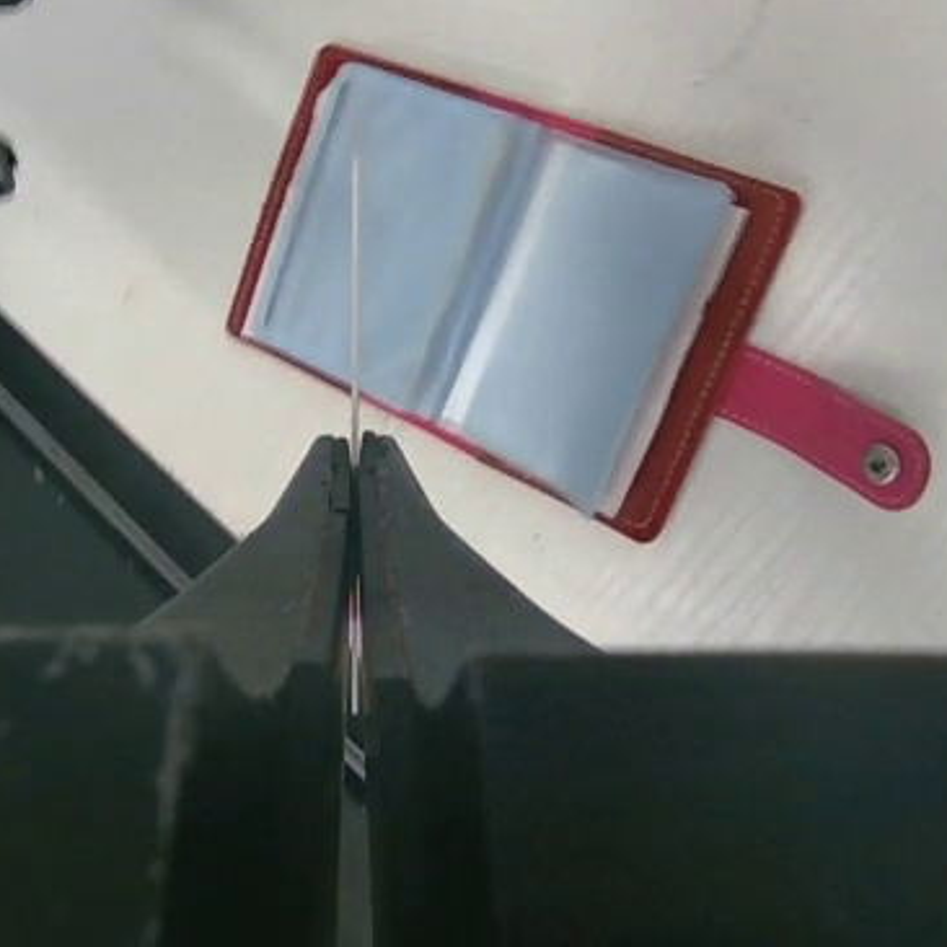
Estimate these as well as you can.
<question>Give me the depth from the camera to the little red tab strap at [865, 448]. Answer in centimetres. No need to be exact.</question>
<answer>Estimated at 25 cm.</answer>
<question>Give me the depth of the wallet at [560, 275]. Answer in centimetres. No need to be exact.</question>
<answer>Estimated at 29 cm.</answer>
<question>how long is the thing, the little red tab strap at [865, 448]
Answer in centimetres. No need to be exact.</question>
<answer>Maybe 5 cm.</answer>
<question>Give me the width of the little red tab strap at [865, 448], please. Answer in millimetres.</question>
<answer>I'd put it at 20 mm.</answer>
